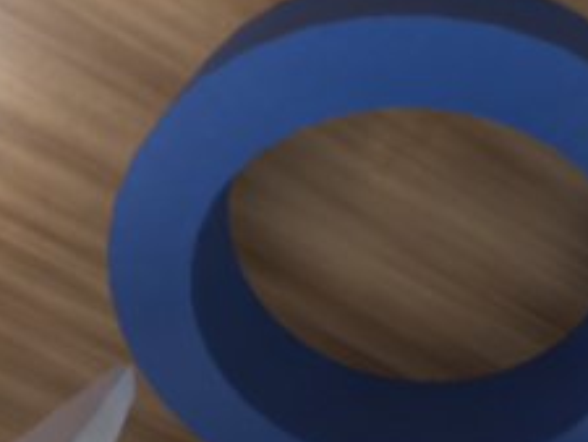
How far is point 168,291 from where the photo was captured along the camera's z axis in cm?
14.5

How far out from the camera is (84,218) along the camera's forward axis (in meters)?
0.171

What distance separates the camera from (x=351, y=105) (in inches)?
4.71

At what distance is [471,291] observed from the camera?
0.534ft

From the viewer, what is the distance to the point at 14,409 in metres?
0.204
